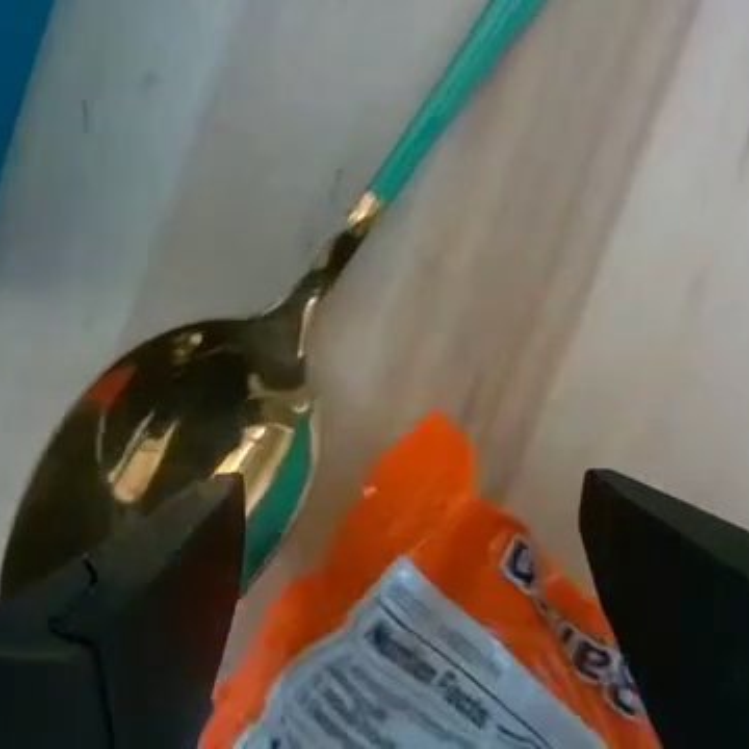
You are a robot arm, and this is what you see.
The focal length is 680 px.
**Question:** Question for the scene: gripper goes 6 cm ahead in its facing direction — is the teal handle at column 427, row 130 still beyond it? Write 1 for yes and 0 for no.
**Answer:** 0

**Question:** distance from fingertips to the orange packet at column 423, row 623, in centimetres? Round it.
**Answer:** 2

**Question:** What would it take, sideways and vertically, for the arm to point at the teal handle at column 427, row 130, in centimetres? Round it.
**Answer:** right: 0, up: 6

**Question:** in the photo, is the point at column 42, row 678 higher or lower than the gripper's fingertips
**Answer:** lower

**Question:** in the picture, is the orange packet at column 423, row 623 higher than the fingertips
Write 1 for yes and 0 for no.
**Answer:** 0

